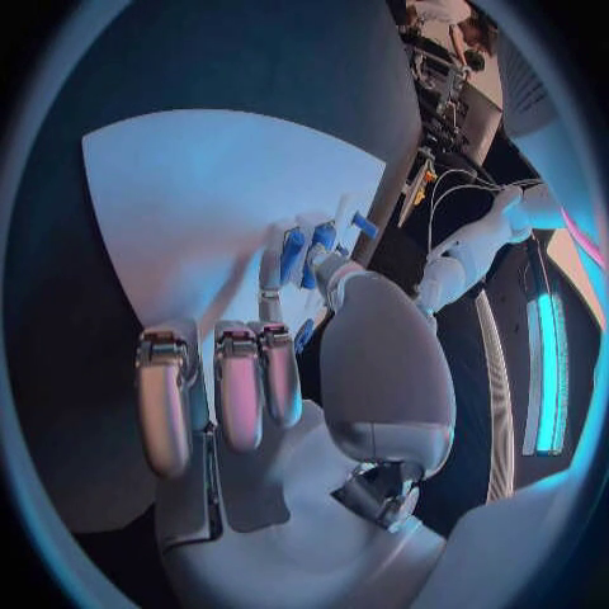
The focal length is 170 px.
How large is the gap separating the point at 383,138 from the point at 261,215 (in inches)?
9.43

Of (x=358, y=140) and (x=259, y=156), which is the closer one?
(x=259, y=156)

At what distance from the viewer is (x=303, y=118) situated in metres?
0.093

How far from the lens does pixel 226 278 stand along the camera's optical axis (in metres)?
0.123

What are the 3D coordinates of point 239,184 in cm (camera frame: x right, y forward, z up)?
(-3.7, 9.0, 5.8)

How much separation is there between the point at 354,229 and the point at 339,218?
90mm

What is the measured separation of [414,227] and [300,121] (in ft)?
8.215

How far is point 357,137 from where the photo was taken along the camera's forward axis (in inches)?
5.93

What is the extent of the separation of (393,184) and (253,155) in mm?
470

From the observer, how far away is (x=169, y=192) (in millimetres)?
60

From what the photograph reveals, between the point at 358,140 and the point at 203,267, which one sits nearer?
the point at 203,267

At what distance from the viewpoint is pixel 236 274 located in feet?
0.426

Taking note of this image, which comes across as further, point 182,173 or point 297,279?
point 297,279

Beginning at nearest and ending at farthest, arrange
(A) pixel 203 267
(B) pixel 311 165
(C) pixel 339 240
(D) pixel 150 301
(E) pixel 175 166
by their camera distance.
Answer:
(E) pixel 175 166 < (D) pixel 150 301 < (A) pixel 203 267 < (B) pixel 311 165 < (C) pixel 339 240

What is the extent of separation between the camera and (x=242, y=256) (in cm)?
12.6

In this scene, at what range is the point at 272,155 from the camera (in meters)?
0.095

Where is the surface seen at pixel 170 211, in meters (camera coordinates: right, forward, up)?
(-0.065, 0.065, 0.037)

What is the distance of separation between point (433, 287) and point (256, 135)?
0.400 metres

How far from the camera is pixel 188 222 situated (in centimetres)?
7.7

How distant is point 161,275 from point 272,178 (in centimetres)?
8.8

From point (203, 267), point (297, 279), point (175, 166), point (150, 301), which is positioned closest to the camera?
point (175, 166)

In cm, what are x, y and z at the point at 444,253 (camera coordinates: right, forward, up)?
(35.0, 31.9, 9.9)

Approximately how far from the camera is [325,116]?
0.104 m
